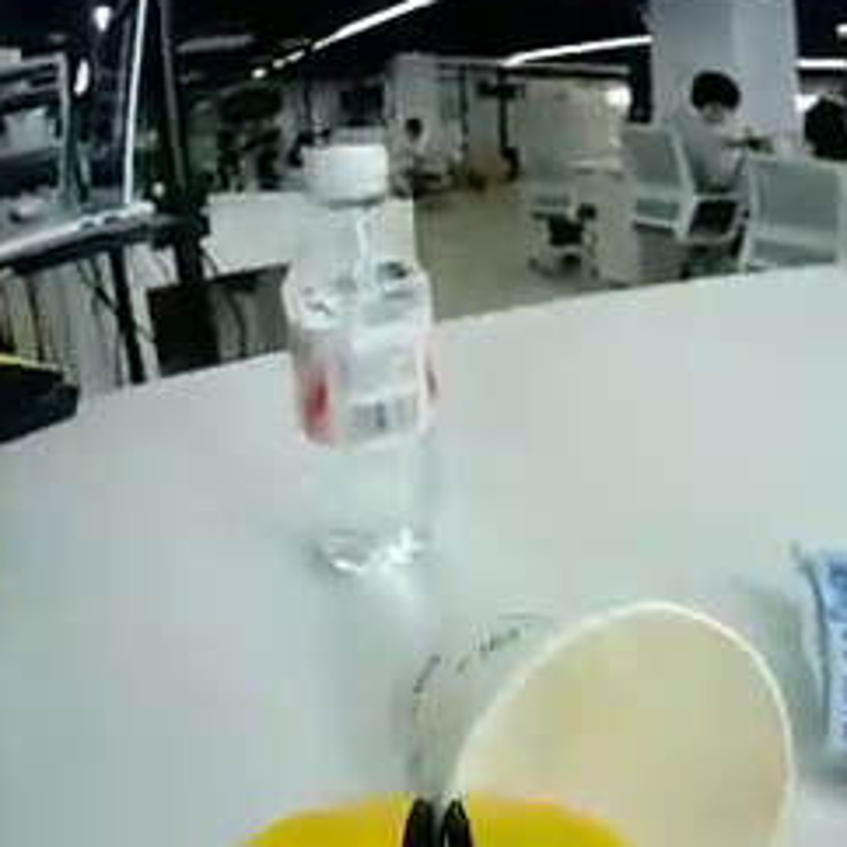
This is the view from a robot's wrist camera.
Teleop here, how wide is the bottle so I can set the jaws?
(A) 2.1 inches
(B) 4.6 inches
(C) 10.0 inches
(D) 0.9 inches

A

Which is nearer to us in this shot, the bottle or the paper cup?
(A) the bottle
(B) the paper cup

B

